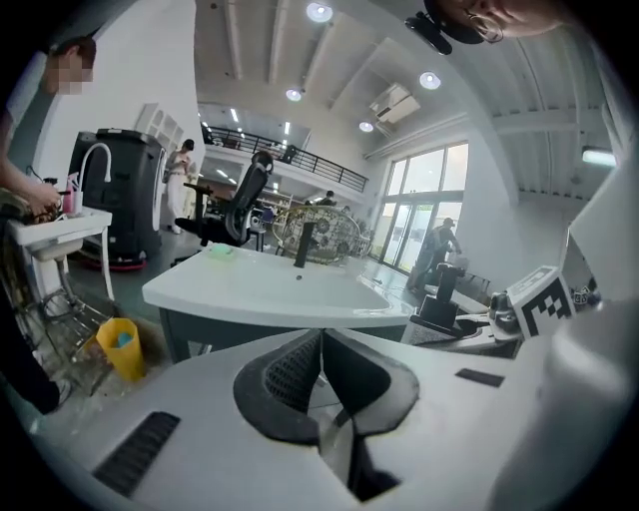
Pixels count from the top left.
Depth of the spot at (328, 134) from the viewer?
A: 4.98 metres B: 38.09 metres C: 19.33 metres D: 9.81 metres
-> A
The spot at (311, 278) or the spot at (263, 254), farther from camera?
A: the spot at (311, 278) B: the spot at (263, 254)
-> B
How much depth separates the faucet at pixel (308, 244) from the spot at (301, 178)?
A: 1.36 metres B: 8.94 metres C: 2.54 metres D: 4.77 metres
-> D
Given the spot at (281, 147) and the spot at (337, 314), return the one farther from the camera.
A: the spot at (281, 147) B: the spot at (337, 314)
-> A
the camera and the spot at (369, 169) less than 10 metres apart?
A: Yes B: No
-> A
